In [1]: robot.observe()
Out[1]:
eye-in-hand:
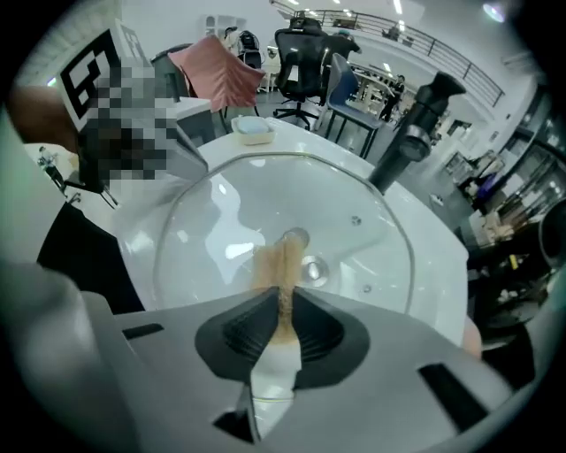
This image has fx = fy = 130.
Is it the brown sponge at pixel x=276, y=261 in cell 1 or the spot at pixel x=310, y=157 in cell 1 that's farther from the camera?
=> The spot at pixel x=310, y=157 in cell 1
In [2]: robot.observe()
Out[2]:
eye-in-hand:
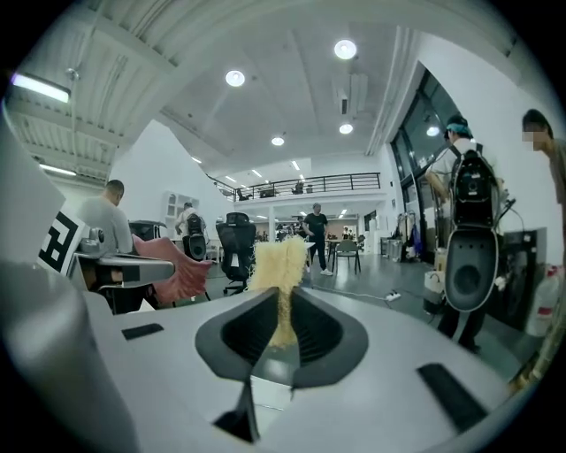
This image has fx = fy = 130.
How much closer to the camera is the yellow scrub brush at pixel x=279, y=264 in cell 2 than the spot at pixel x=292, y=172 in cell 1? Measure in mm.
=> 109 mm
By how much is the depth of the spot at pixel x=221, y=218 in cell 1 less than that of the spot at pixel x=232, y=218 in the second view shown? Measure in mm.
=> 1325 mm
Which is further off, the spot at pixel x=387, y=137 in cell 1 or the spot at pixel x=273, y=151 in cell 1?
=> The spot at pixel x=387, y=137 in cell 1
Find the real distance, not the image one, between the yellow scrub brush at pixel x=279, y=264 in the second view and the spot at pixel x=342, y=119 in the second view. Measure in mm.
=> Approx. 5309 mm
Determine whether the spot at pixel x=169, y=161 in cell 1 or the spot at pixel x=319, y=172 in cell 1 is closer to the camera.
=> The spot at pixel x=169, y=161 in cell 1
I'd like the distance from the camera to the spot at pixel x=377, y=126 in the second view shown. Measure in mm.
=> Approx. 3188 mm
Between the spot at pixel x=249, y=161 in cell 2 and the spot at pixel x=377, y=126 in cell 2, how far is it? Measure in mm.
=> Approx. 5227 mm
